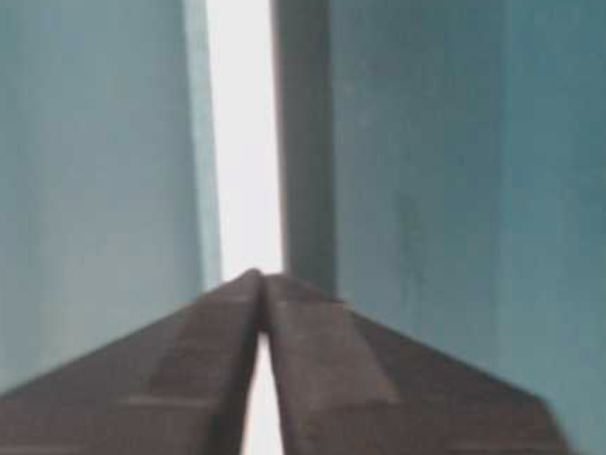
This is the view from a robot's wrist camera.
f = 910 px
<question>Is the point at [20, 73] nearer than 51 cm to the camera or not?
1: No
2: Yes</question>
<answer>2: Yes</answer>
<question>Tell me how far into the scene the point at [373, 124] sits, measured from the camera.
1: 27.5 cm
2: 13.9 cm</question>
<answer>1: 27.5 cm</answer>
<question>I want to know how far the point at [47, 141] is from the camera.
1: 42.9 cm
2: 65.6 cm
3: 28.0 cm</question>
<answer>3: 28.0 cm</answer>
